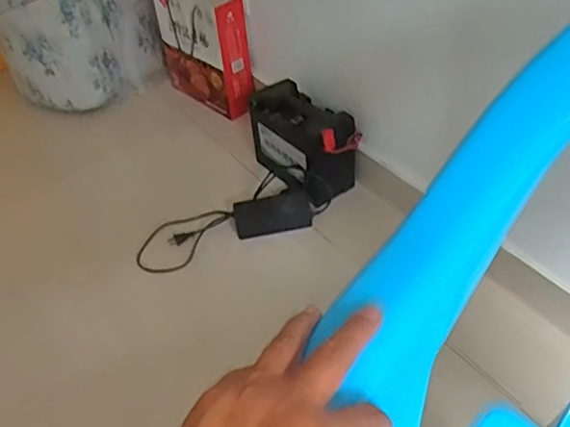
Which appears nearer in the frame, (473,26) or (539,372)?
(539,372)

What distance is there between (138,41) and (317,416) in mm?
1597

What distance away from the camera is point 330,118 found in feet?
4.099

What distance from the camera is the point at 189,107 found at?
5.328 feet

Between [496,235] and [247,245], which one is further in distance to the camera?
[247,245]

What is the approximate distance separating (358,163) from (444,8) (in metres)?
0.362

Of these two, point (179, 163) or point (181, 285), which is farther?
point (179, 163)

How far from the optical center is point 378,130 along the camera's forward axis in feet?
4.334

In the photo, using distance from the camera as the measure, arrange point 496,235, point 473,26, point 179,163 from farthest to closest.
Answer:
point 179,163 > point 473,26 > point 496,235

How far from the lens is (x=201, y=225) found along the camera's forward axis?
1273 mm

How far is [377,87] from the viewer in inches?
51.19

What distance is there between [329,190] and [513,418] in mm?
825

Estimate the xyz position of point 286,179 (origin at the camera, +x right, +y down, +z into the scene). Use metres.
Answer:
(0.003, -0.076, 1.316)

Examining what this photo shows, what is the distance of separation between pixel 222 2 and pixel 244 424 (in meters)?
1.370

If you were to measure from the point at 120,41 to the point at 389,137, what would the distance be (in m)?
0.834

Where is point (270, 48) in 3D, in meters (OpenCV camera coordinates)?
(-0.038, -0.417, 1.500)

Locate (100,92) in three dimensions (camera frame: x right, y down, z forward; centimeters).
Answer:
(-51.4, -33.7, 165.7)

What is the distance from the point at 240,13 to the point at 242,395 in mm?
1312

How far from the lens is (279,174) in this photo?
1.315 meters

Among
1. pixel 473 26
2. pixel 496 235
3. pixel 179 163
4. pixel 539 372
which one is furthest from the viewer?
pixel 179 163

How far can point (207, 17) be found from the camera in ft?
4.867

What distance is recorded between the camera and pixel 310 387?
0.310m

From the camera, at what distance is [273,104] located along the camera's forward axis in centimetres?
130.7
